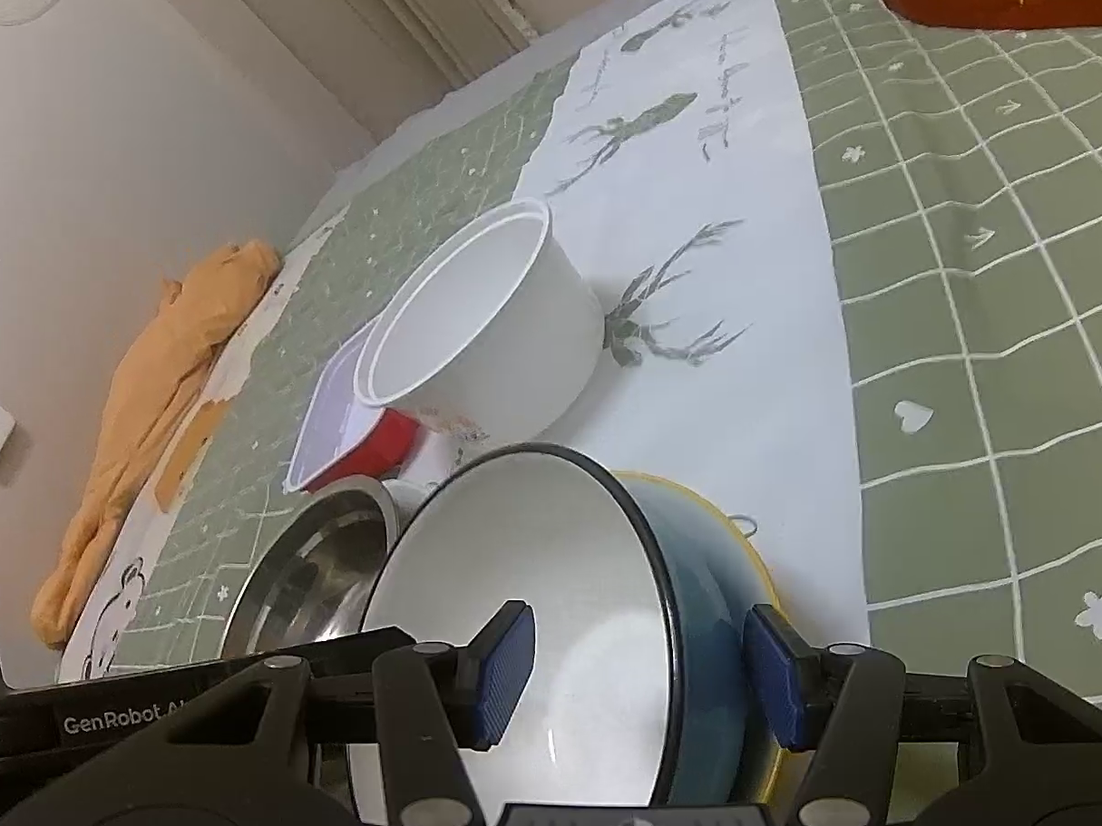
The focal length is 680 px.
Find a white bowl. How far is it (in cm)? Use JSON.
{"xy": [488, 343], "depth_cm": 29.8}
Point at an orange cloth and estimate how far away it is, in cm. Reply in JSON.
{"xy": [160, 375], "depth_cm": 105.8}
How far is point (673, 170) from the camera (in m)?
0.456
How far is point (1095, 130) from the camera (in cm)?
25.0
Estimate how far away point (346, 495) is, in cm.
34.0
